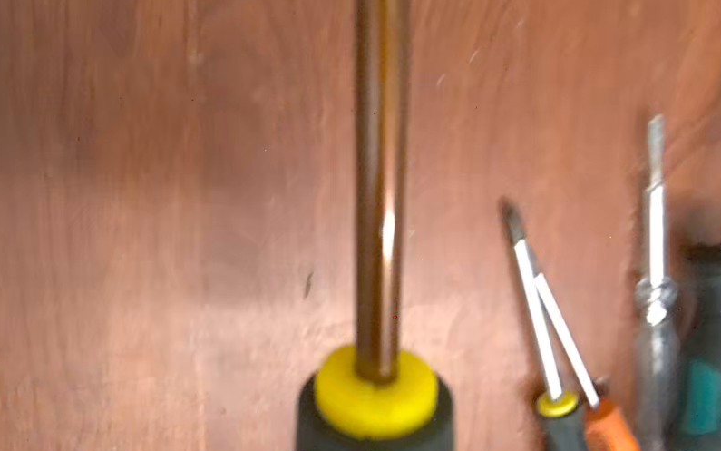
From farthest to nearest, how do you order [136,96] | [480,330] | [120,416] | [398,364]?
1. [480,330]
2. [120,416]
3. [136,96]
4. [398,364]

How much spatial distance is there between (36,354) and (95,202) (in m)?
0.05

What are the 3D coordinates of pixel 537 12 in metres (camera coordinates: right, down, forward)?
(0.057, -0.064, 0.197)

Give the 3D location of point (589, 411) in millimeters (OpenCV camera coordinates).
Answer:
(89, 68, 234)

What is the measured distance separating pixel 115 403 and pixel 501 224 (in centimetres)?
13.8

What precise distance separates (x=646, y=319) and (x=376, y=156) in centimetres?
20.9

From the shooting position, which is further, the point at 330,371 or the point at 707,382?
the point at 707,382

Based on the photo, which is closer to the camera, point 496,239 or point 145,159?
point 145,159

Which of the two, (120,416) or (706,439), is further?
(706,439)

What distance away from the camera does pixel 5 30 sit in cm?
16.5

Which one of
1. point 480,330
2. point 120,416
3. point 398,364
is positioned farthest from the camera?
point 480,330

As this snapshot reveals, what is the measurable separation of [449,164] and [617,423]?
11.7 centimetres

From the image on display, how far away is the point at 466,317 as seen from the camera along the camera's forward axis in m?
0.22

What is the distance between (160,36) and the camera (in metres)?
0.17

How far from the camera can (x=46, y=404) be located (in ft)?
0.62

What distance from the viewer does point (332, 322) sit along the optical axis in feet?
0.67

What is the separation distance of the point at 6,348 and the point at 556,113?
0.19 metres

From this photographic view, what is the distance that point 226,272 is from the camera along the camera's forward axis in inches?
7.61

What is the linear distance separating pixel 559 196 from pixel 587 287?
3.6 centimetres

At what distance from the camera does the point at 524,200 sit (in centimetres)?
21.1

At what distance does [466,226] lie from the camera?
0.684 ft

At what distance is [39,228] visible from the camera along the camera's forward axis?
17.8 centimetres

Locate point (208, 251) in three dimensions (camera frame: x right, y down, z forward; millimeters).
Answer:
(-47, 8, 191)
